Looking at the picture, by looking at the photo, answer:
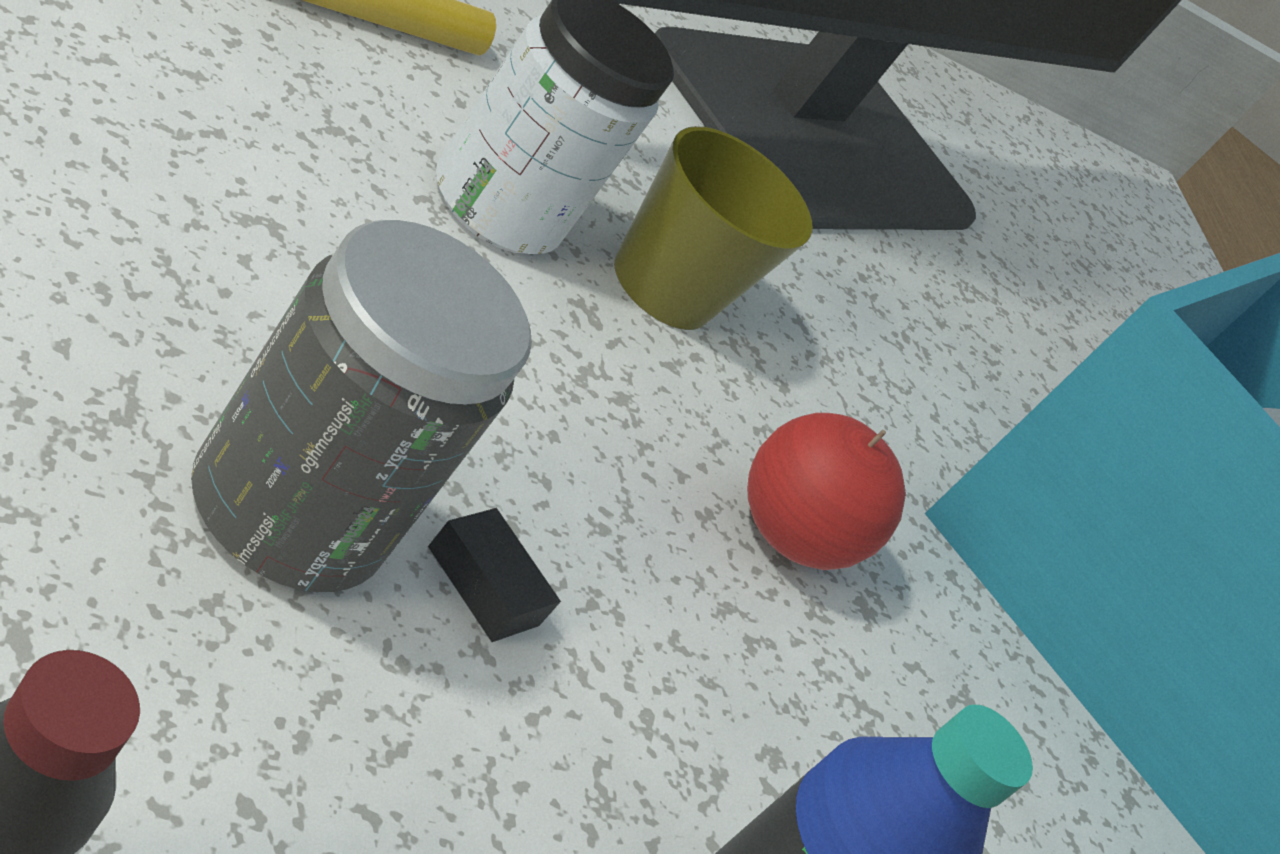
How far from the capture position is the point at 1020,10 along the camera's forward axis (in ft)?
3.781

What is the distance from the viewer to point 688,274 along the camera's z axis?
881 millimetres

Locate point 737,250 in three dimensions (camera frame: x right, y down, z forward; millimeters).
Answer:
(48, -86, 864)

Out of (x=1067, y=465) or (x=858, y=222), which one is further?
(x=858, y=222)

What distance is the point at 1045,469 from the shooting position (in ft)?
2.891

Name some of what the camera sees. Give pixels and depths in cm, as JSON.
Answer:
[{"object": "block", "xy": [494, 574], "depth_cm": 69.1}, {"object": "jar", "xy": [554, 124], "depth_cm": 81.7}]

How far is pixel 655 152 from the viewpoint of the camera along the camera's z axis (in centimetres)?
102.2

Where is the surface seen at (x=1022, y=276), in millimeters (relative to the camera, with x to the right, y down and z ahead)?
(258, -102, 1193)

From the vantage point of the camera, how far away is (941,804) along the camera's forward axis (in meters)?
0.557

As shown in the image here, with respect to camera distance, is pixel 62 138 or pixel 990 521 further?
pixel 990 521

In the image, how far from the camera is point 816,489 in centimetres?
79.1

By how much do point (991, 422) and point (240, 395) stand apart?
53.4 centimetres

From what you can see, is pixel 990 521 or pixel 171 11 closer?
pixel 171 11

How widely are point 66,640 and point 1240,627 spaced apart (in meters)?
0.536

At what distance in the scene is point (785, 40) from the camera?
1230mm

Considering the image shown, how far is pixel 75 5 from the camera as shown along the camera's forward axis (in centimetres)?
80.9

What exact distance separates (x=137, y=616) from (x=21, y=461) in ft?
0.234

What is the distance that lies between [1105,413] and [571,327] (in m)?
0.262
